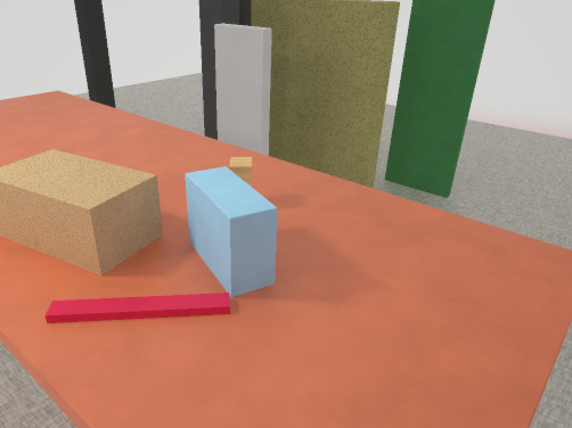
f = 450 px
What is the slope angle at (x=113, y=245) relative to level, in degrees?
90
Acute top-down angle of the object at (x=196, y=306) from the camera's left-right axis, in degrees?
9
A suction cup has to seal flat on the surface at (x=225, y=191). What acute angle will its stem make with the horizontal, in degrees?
90
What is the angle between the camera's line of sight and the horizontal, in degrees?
27
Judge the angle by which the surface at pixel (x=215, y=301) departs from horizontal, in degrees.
1
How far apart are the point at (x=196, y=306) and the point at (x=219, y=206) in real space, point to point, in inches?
4.6
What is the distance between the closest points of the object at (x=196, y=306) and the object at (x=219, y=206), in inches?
0.2
